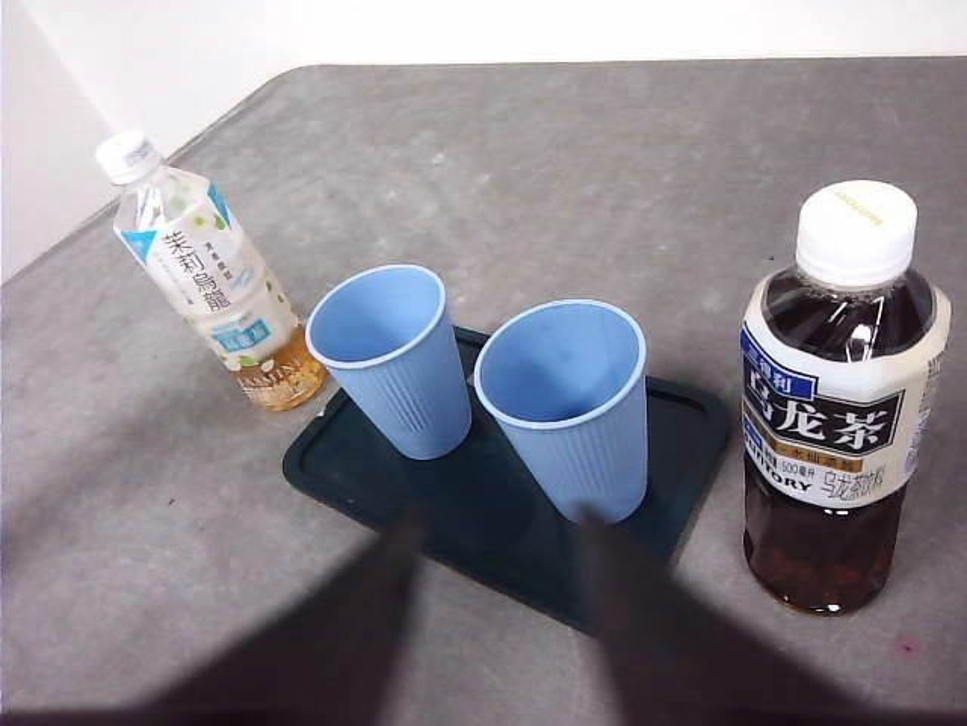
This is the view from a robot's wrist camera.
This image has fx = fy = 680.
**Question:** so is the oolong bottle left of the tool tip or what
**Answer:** no

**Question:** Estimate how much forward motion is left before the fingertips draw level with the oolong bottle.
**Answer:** roughly 93 mm

